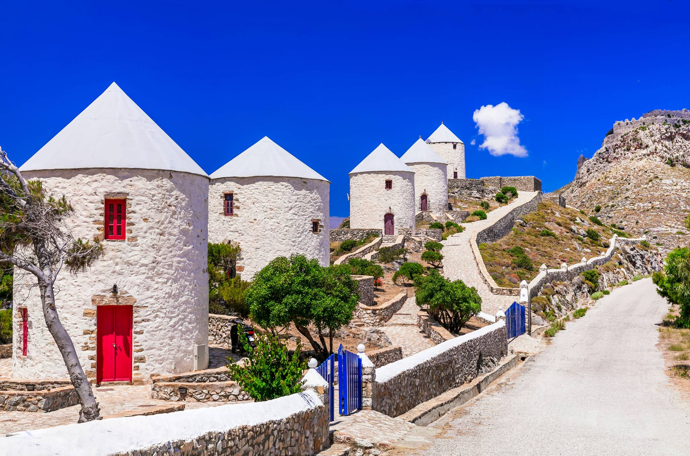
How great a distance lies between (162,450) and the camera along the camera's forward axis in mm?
5434

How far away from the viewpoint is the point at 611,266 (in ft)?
147

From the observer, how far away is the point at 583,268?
130 ft

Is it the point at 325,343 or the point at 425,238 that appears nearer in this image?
the point at 325,343

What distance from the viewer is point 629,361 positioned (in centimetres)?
1922

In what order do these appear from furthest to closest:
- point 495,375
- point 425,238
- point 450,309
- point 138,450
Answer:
point 425,238, point 450,309, point 495,375, point 138,450

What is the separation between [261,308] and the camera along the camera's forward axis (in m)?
16.3

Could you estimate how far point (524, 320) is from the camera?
25.0m

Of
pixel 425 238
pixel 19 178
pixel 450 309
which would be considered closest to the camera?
pixel 19 178

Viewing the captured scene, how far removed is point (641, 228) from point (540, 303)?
38.2m

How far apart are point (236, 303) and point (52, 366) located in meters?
7.09

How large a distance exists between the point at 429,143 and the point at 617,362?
4063 cm

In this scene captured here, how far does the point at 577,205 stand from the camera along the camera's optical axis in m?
73.9

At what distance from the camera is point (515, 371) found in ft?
60.6

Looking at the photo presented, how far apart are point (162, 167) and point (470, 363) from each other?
9244 mm

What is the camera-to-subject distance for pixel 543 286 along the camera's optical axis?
3222 centimetres

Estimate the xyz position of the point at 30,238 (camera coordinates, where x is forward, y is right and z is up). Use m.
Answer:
(10.45, -5.43, -0.18)

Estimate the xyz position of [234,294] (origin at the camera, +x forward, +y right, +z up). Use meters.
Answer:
(20.05, -3.65, -2.19)

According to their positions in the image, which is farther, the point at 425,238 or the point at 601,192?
the point at 601,192

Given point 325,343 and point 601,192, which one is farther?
point 601,192

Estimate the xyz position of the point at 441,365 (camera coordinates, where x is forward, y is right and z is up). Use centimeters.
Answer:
(1371, 219, -311)

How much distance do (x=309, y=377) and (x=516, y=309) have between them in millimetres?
16787

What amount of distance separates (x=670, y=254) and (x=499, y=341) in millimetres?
6049
